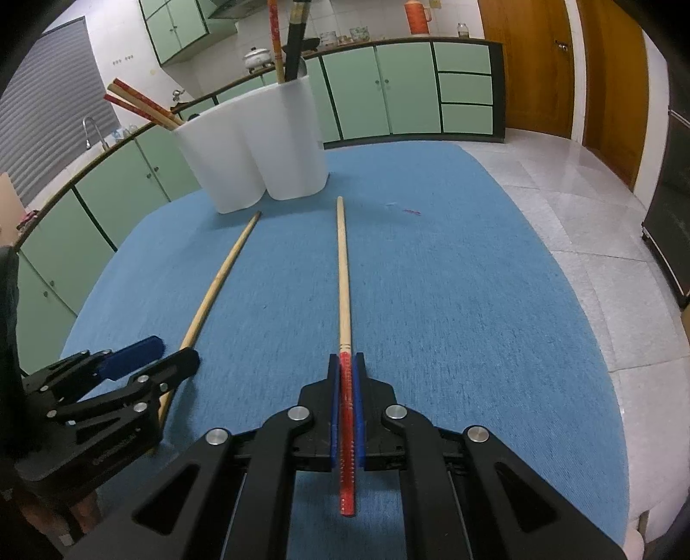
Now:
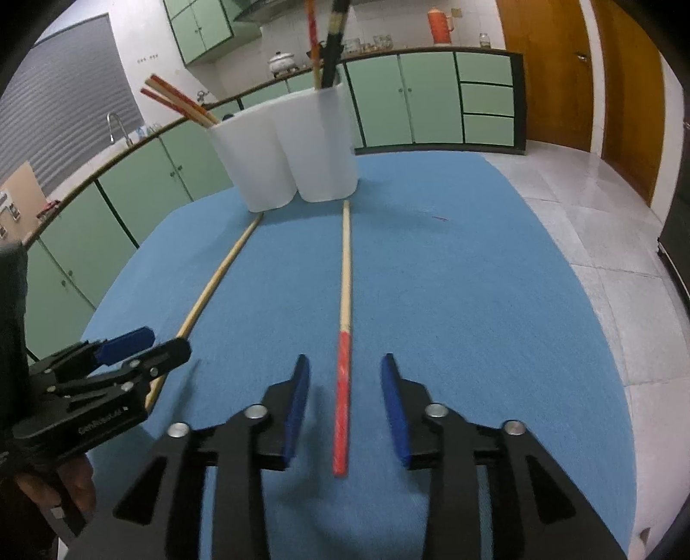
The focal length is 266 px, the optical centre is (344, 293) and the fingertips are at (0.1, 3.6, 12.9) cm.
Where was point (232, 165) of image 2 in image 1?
[199, 166]
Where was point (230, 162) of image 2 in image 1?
[197, 163]
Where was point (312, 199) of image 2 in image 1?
[281, 197]
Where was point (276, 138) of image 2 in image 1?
[242, 136]
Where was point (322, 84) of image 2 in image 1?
[285, 78]
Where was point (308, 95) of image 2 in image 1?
[272, 90]
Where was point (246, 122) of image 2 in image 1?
[210, 121]
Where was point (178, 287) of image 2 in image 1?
[153, 294]
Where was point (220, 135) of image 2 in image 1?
[185, 137]
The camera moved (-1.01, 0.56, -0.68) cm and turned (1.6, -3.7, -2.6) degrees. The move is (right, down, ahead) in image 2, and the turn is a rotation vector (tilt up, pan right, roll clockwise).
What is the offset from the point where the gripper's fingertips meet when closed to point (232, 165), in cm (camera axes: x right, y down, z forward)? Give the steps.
In image 1: (199, 166)
Lens distortion: too large to triangulate
Depth ≈ 25.2 cm
Right of the camera ≈ -12.5 cm
Down from the camera ≈ -14.3 cm
From the fingertips = (right, down, depth) − fingertips = (-12.5, -14.3, 25.2) − (0.1, 3.6, 12.9) = (-12.6, -17.9, 12.3) cm
Between the fingers? no
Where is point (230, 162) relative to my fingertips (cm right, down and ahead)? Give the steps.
In image 1: (197, 163)
Lens distortion: too large to triangulate
Depth ≈ 24.9 cm
Right of the camera ≈ -12.7 cm
Down from the camera ≈ -14.5 cm
From the fingertips = (right, down, depth) − fingertips = (-12.7, -14.5, 24.9) − (0.1, 3.6, 12.9) = (-12.8, -18.1, 12.0) cm
Between the fingers? no
